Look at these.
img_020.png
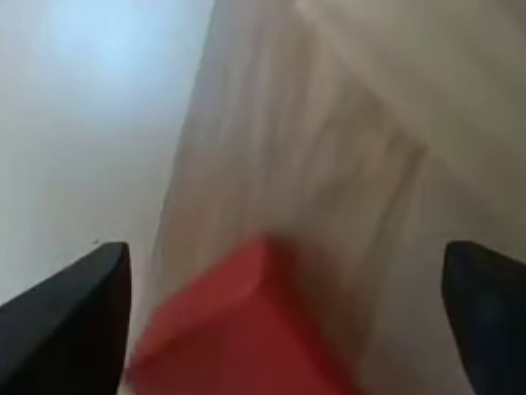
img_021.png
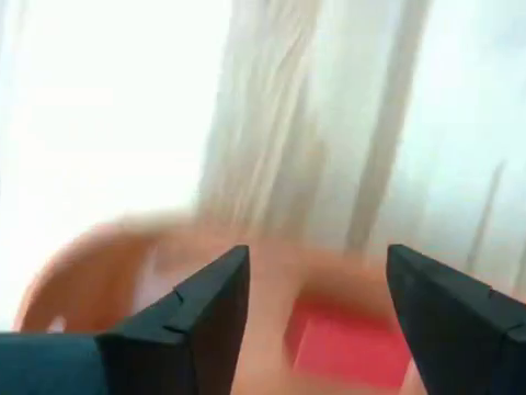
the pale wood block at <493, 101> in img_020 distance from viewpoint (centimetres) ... 10
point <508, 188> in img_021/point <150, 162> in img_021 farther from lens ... point <508, 188> in img_021
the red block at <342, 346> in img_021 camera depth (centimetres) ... 18
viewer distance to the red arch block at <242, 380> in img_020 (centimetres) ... 10
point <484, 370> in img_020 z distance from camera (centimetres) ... 10
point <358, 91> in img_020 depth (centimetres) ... 12
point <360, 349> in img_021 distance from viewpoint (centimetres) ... 18
